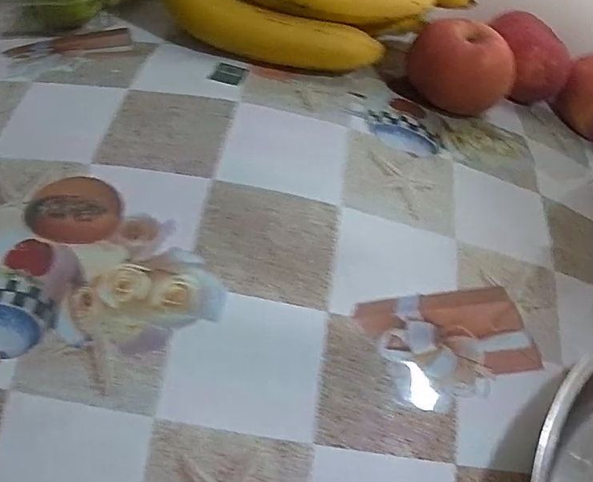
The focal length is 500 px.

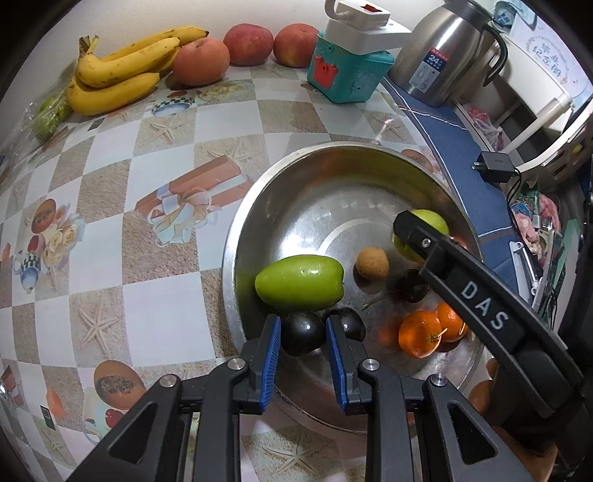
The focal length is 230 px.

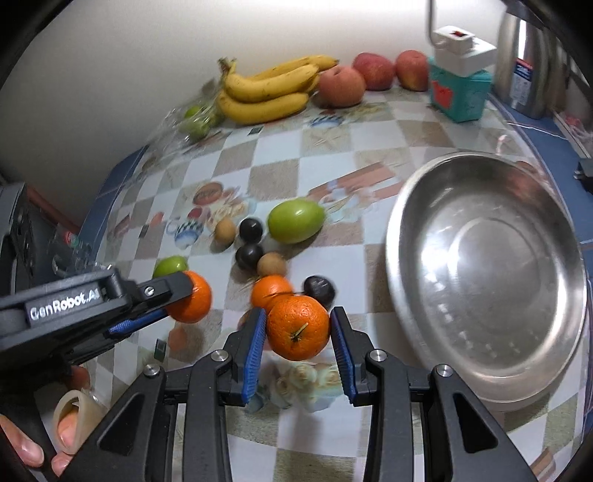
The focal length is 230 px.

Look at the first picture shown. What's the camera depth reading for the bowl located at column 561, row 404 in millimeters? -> 188 mm.
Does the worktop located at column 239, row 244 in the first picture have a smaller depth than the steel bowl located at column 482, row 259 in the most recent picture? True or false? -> False.
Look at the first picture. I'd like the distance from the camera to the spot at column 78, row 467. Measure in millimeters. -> 167 mm.
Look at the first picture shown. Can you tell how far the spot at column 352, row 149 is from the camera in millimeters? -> 286 mm.
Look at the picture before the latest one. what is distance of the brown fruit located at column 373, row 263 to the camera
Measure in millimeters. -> 158 mm.
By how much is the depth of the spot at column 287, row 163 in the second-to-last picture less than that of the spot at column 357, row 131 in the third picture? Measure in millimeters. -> 107 mm.
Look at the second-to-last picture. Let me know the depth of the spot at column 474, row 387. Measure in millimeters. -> 169 mm.
